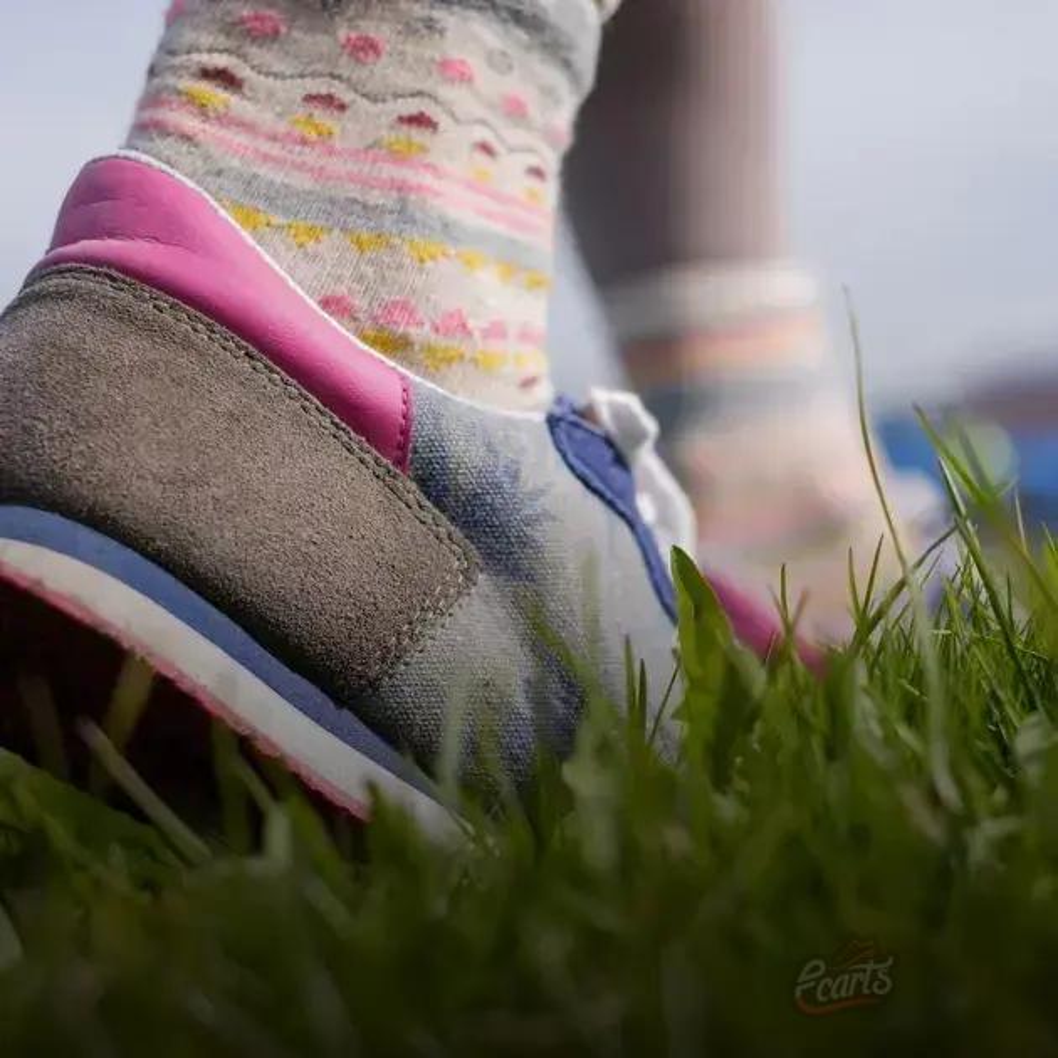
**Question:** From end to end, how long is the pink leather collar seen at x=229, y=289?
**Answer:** ~0.074 metres

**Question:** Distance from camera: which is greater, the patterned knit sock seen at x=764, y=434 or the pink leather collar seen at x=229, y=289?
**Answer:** the patterned knit sock

